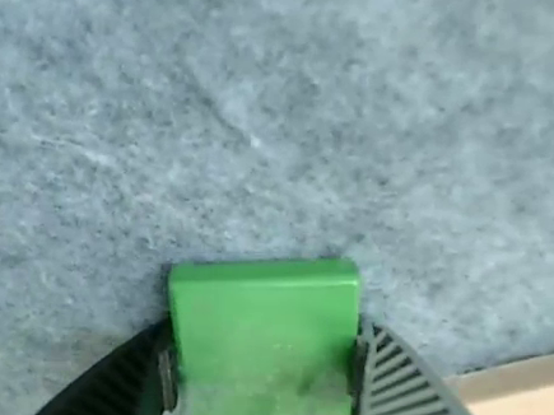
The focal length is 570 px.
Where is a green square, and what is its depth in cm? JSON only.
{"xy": [266, 330], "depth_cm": 11.7}
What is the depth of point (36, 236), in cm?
11.3
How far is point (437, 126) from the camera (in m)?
0.101
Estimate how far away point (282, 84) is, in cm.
9.8
